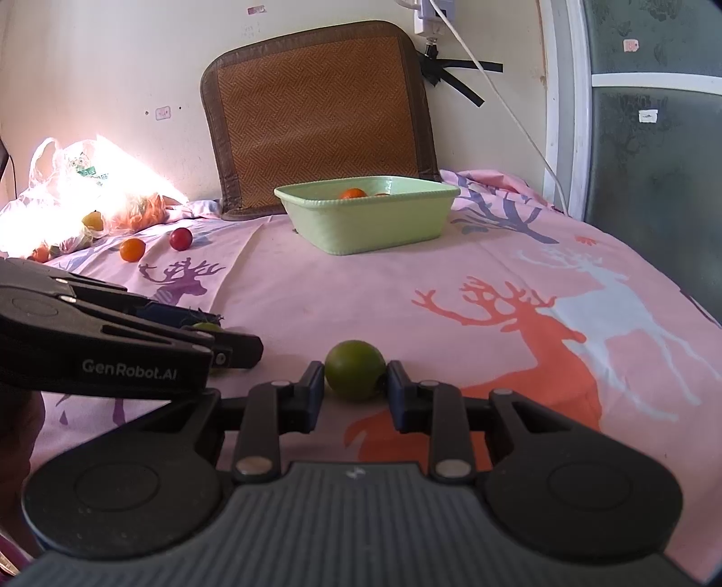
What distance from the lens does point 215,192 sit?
22.99 inches

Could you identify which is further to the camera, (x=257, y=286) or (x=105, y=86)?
(x=105, y=86)

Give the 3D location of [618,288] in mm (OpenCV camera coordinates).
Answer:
(229, -1, 225)

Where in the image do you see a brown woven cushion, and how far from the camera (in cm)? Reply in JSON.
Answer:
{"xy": [320, 113], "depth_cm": 51.4}

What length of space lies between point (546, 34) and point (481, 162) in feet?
1.07

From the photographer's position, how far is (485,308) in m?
0.22

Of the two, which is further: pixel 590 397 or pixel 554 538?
pixel 590 397

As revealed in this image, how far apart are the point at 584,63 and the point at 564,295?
0.48 m

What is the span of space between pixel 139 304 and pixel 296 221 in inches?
8.53

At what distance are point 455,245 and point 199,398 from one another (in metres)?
0.29

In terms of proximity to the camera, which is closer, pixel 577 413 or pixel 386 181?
pixel 577 413

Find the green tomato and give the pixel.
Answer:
[205,326]

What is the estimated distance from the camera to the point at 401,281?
0.838 feet

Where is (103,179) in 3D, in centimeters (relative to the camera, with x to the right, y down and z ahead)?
(-48.3, -21.4, 49.2)

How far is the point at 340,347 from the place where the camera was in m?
0.14

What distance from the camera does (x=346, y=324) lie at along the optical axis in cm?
21.0

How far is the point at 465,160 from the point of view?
0.58 meters

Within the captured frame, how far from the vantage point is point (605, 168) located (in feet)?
1.40

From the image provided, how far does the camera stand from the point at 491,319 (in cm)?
20.5
